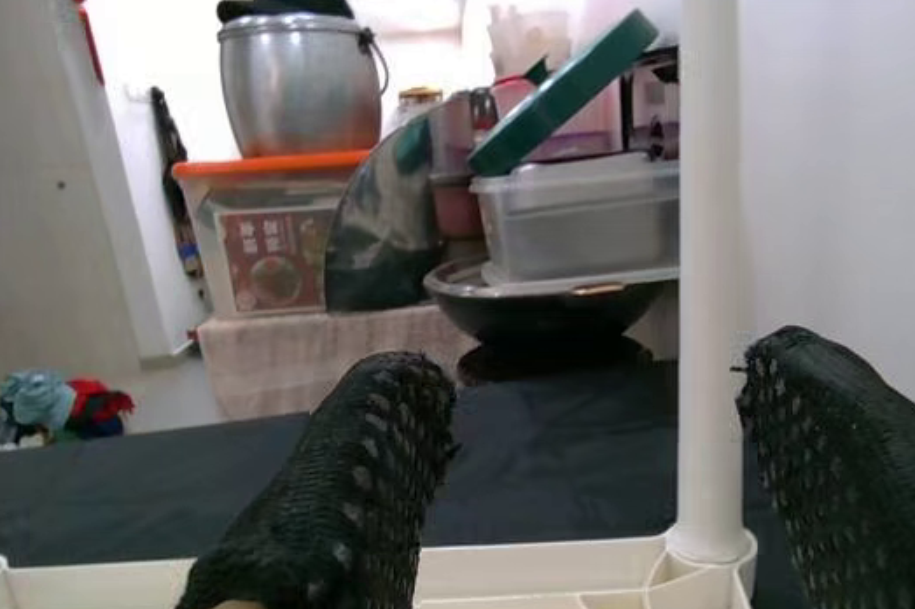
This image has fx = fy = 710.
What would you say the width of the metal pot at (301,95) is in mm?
About 243 millimeters across.

